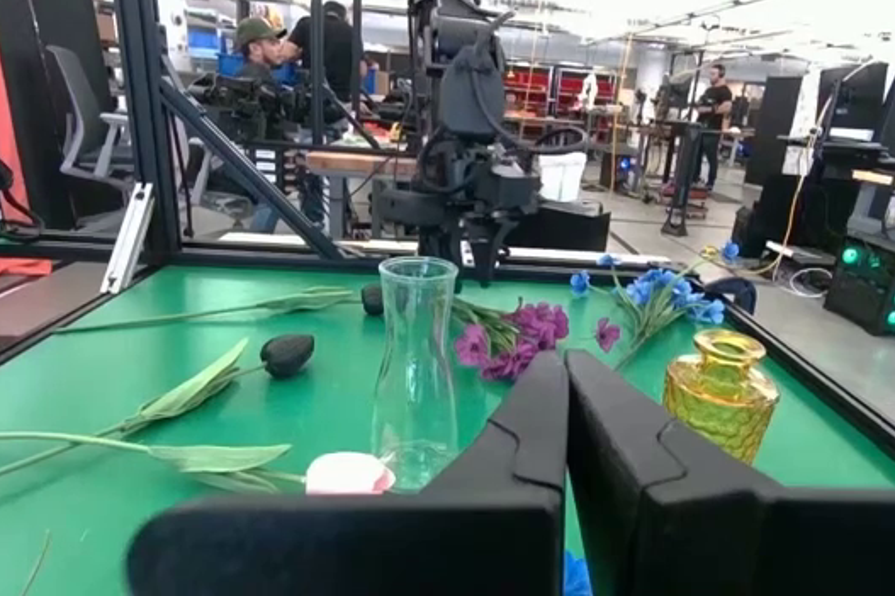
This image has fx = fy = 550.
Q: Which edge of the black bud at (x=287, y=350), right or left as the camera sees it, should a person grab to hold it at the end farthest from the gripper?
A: Left
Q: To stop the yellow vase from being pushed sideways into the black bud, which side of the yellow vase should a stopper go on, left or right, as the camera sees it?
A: Left
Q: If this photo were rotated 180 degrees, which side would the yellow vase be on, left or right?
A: Left
